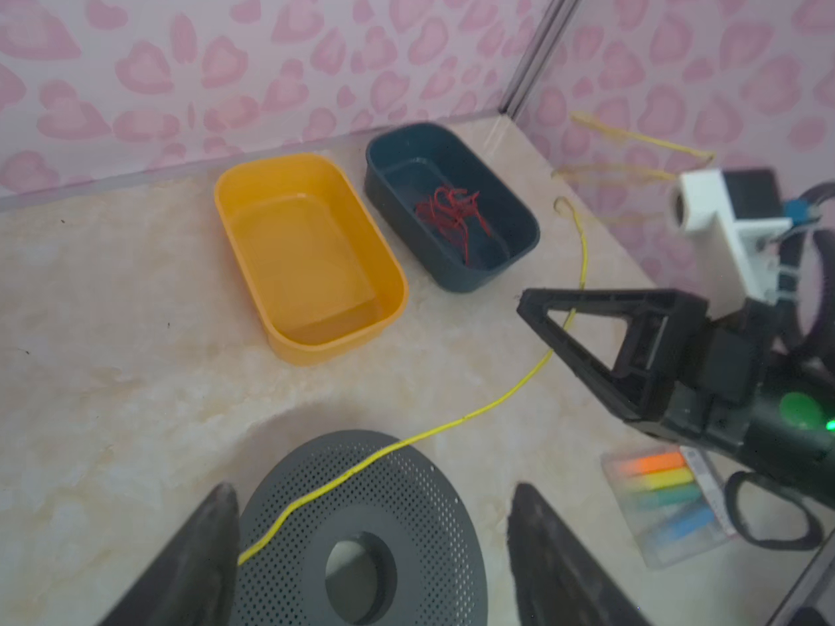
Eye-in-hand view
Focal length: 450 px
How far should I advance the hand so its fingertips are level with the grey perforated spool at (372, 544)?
167 mm.
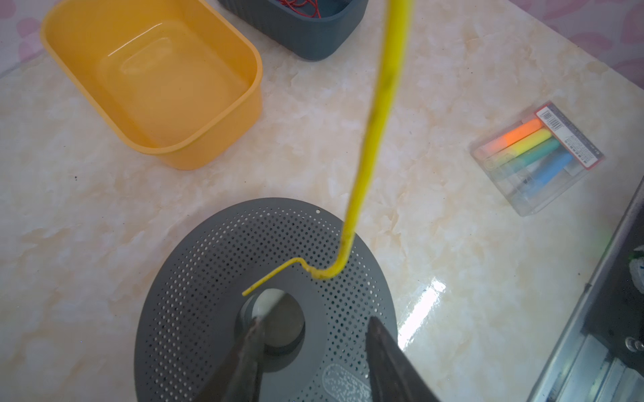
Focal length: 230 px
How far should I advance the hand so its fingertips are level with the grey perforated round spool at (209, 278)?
76 mm.
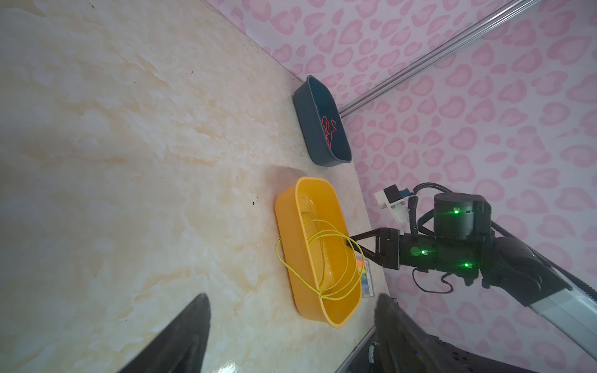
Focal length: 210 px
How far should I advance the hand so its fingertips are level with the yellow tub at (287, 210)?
253 mm.
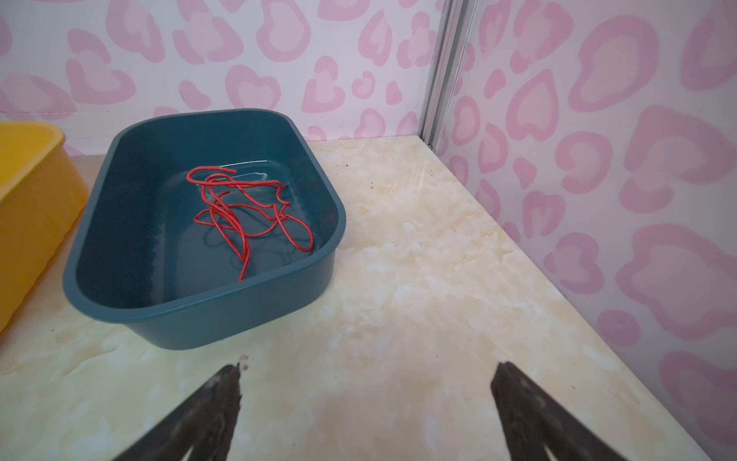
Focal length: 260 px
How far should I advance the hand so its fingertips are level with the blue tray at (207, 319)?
54 mm.
